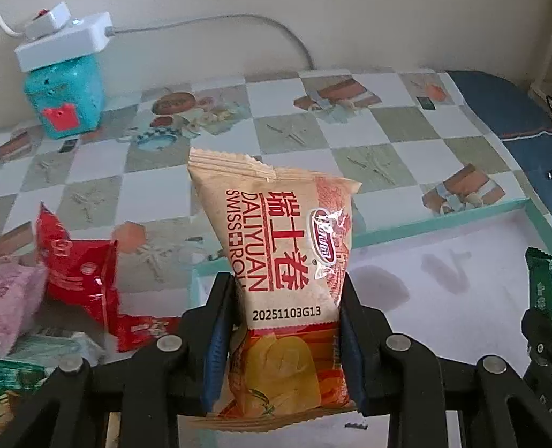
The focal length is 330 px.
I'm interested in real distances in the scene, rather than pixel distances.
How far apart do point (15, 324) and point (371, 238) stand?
242 millimetres

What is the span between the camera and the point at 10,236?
0.24m

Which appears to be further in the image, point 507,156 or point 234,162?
point 507,156

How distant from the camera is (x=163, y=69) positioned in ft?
1.19

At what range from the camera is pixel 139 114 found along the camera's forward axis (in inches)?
13.64

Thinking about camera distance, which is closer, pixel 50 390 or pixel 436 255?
pixel 50 390

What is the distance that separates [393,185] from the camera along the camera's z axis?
281 millimetres

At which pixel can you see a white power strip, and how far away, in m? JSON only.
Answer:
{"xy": [65, 44], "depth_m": 0.246}

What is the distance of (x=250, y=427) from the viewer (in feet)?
0.33

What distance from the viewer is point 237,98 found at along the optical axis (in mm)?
358

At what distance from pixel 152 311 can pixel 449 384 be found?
0.19 meters

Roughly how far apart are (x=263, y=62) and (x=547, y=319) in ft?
1.32

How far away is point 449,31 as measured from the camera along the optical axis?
382 millimetres

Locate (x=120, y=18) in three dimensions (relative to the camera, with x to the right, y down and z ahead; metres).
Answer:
(-0.182, -0.232, 0.293)

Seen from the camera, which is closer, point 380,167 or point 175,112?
point 380,167

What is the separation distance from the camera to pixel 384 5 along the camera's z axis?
345 mm

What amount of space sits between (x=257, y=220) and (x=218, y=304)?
0.03 metres

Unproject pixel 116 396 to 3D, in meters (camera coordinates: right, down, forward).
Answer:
(-0.038, 0.043, 0.065)
